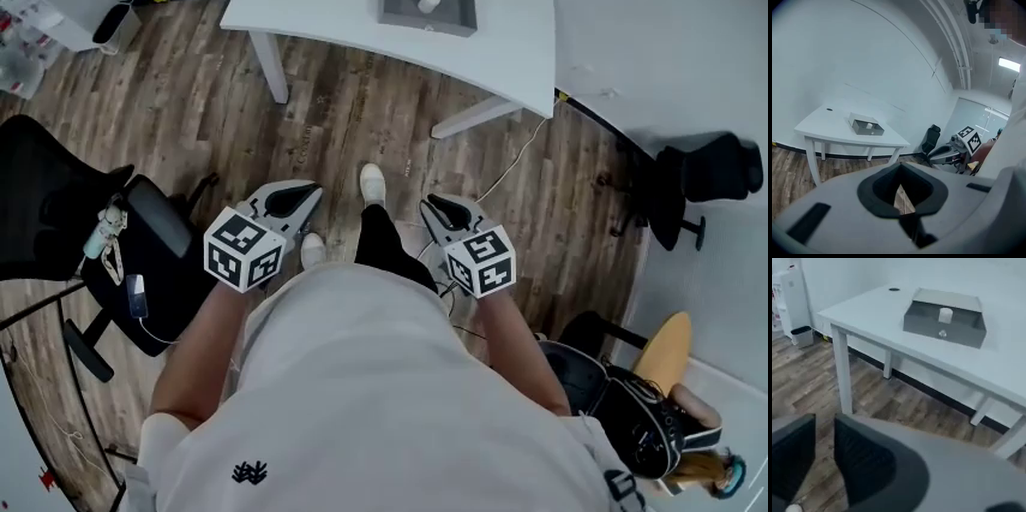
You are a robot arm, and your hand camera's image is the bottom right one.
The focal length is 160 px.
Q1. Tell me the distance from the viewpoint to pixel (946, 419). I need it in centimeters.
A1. 120.7 centimeters

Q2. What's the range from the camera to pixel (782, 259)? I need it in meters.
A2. 0.916 meters

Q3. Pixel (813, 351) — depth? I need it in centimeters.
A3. 145.4 centimeters

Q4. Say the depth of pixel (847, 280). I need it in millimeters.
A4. 1014 millimeters

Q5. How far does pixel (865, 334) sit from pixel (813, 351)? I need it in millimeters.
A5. 1235 millimeters

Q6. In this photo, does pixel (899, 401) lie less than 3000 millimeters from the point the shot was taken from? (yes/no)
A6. yes

